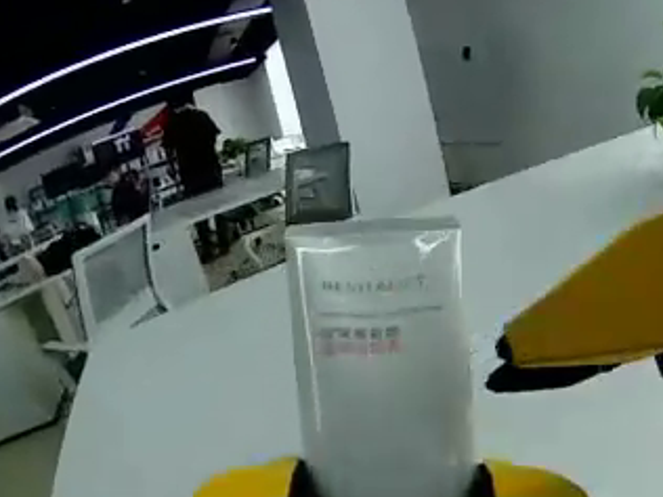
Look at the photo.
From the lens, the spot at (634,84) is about 202 cm away.
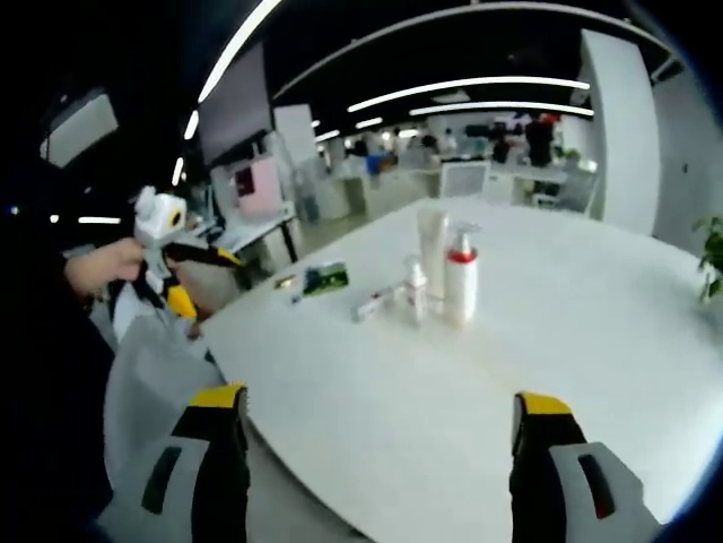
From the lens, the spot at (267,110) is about 50 cm away.
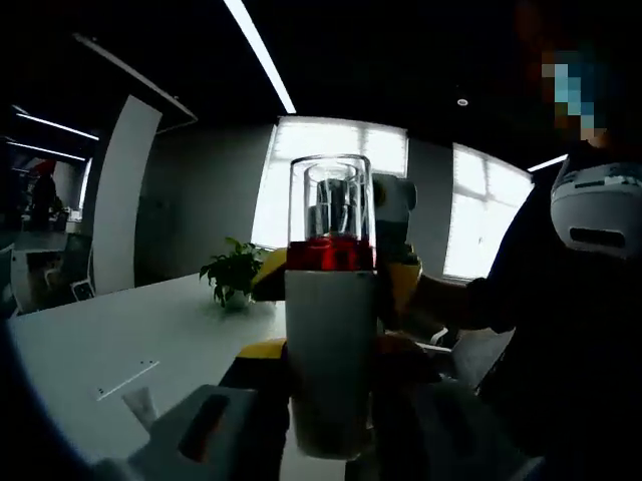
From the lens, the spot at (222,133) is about 254 cm away.
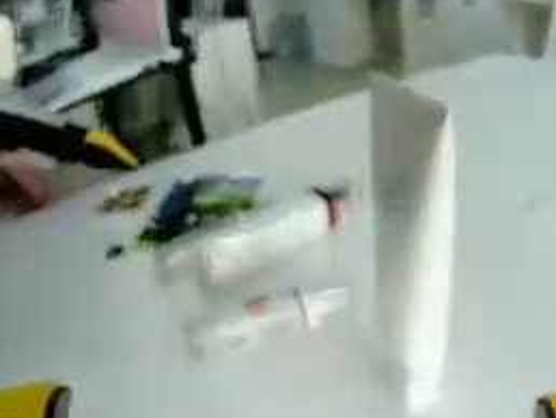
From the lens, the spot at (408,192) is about 18 cm away.
